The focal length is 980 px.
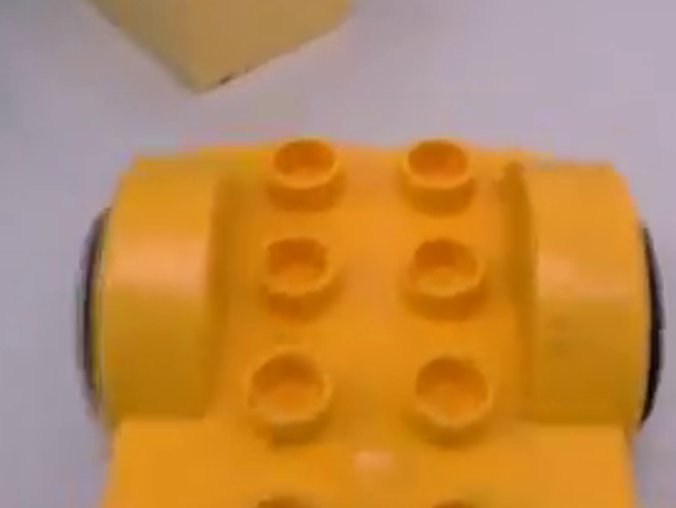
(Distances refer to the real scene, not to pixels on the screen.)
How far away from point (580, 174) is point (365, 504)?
45 mm

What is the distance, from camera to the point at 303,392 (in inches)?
3.95

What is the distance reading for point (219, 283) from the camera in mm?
106

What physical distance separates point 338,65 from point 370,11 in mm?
17

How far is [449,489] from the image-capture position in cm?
9.3

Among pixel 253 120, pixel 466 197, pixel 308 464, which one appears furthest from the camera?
pixel 253 120

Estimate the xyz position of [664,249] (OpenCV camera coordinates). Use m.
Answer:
(0.047, -0.001, 0.141)

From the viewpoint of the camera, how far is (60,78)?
0.171 metres

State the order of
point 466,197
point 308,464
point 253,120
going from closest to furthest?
1. point 308,464
2. point 466,197
3. point 253,120

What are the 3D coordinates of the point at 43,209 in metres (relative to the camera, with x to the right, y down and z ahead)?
(-0.045, -0.007, 0.149)

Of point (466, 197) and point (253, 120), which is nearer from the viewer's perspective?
point (466, 197)

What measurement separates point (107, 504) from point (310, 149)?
5.0cm

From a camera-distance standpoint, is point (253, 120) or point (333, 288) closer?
point (333, 288)

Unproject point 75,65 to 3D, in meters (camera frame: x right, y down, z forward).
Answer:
(-0.046, -0.033, 0.173)

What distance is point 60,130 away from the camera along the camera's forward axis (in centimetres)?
16.1

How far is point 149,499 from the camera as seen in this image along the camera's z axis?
9.3 cm

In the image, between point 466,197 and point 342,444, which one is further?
point 466,197

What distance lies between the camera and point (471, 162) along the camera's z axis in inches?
4.66

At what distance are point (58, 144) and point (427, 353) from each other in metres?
0.083

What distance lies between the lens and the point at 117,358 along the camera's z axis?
10.0cm

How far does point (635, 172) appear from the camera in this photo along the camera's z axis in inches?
5.99
